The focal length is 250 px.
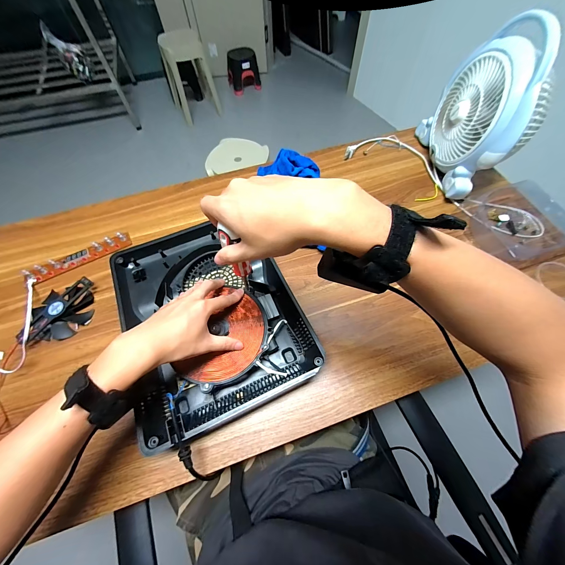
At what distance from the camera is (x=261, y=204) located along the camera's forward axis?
209 mm

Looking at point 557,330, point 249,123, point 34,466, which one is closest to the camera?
point 557,330

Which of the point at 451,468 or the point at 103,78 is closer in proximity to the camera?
the point at 451,468

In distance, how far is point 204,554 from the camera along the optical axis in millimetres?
412

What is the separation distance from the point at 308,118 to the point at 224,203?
8.035 ft

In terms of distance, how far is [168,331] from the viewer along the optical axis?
0.988 ft

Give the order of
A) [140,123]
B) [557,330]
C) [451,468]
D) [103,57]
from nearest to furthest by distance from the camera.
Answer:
[557,330], [451,468], [103,57], [140,123]

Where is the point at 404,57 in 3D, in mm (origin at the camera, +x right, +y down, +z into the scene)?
(822, -1515, 1716)

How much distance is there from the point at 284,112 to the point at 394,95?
904mm

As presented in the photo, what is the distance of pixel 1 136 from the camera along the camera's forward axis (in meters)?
1.879

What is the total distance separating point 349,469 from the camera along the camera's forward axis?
0.449m

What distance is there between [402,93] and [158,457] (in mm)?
2404

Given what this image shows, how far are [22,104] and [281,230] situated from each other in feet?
8.638

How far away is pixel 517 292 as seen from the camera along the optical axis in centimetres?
18.8

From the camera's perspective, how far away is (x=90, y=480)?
1.155ft

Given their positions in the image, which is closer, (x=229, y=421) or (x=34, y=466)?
(x=34, y=466)

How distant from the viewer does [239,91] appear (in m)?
2.201

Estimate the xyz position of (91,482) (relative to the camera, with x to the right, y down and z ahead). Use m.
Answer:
(-0.270, 0.284, 0.350)

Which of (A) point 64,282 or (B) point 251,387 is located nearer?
(B) point 251,387

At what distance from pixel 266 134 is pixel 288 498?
237.8cm

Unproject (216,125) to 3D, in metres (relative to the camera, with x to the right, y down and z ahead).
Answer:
(-0.546, -1.293, 2.097)

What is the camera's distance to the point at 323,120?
2234mm

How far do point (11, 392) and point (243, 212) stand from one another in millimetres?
513
